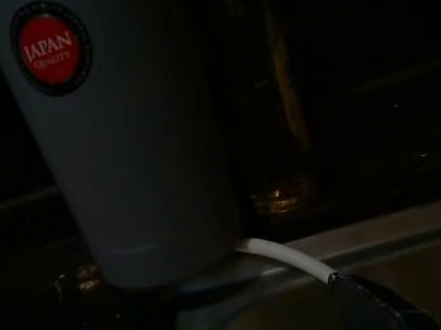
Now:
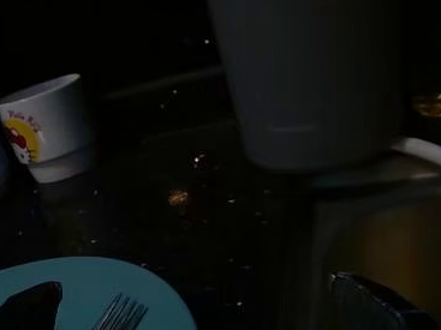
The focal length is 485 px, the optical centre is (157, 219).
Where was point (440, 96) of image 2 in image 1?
[276, 193]
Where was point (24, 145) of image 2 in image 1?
out of view
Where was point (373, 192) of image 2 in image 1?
[228, 295]
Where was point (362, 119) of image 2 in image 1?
[200, 230]
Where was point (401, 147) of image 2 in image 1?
[245, 248]
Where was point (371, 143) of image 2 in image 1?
[215, 251]
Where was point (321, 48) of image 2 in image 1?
[147, 171]
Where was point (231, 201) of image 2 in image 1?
out of view
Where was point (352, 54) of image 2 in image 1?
[178, 173]
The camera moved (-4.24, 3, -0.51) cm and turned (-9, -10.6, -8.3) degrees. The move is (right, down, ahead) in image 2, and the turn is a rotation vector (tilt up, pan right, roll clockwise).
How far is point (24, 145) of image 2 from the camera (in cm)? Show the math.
In image 1: out of view, so can't triangulate
Depth by eye ≈ 43.9 cm
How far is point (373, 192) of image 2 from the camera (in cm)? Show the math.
In image 1: (228, 295)
Lens distortion: small
With the camera's turn undone = (228, 295) rotated by (9, 10.6, 8.3) degrees = (315, 236)
Parallax in x = 315 - 373 = -58 px
Pixels from centre = 315 - 157 = 158 px
Depth = (focal length × move right - pixels from centre × move ahead) / parallax = (485 × (-4.24) - 158 × (-0.51)) / (-58) = (-2056.4 - (-80.58)) / (-58) = -1975.82 / (-58) = 34.1 cm
